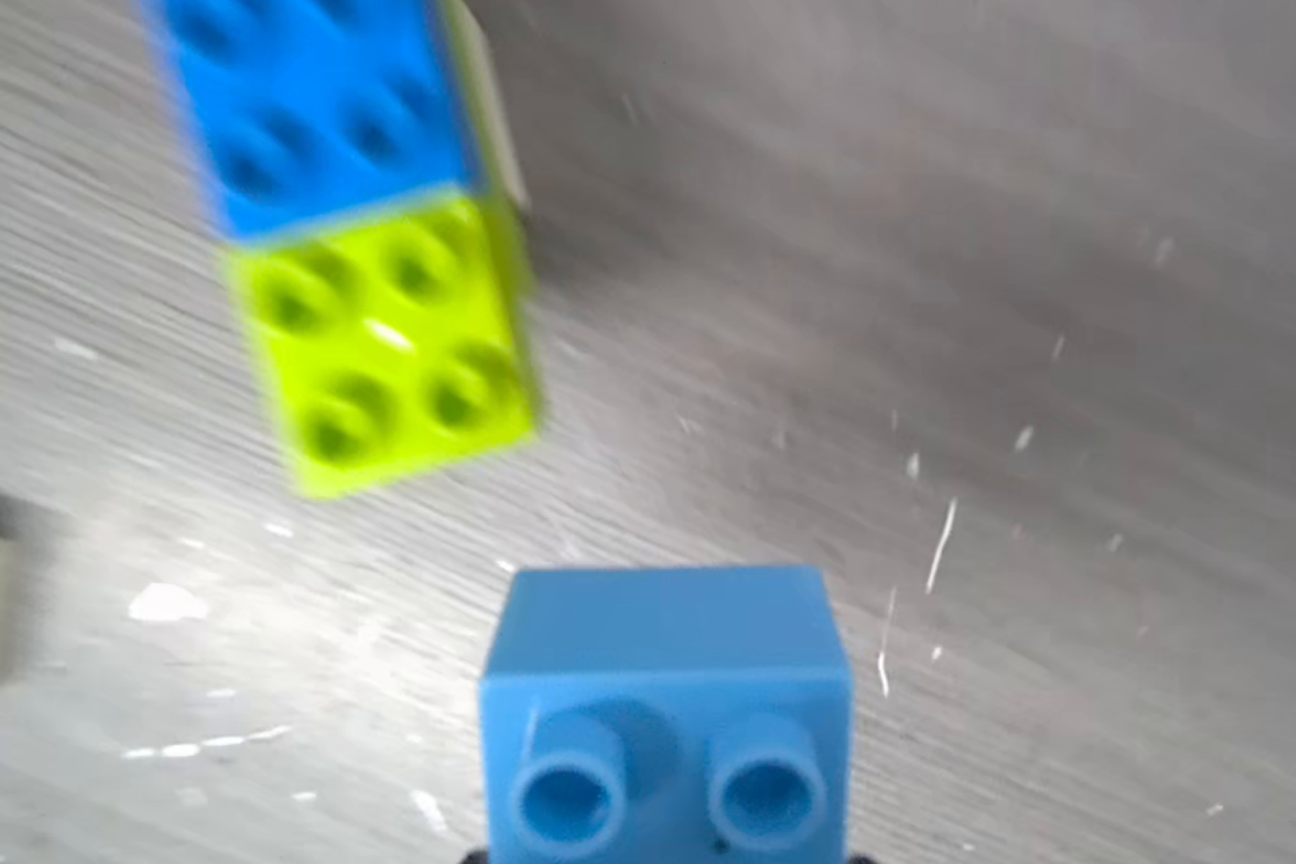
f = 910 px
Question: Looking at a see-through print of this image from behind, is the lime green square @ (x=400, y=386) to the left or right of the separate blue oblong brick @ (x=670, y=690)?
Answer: right

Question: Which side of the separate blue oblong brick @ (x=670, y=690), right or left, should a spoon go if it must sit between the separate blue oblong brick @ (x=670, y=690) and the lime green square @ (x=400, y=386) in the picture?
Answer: left

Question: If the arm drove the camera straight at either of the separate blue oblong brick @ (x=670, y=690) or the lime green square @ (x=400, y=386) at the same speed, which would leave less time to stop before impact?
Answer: the separate blue oblong brick

